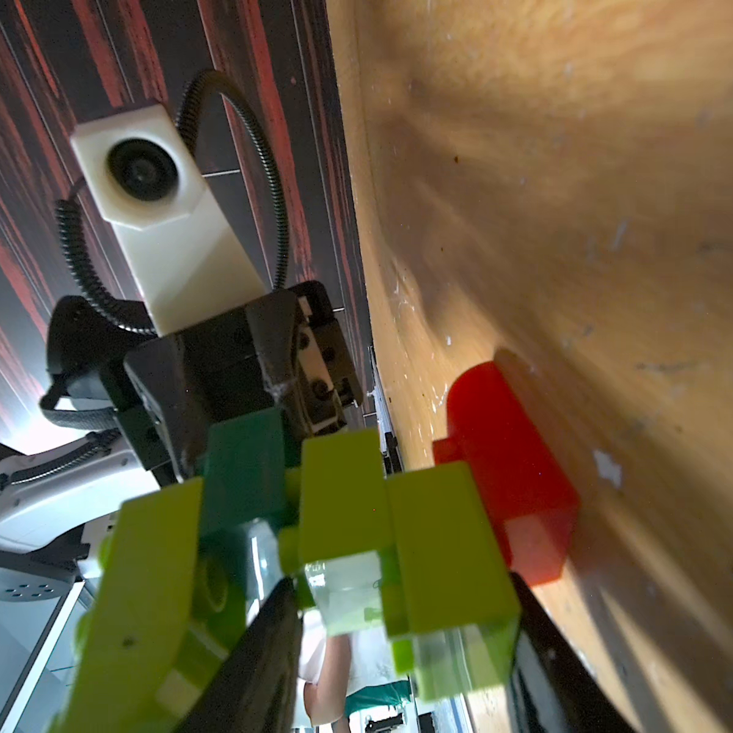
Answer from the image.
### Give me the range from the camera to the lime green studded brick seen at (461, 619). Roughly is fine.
~7cm

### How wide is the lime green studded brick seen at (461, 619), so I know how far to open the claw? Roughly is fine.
~2cm

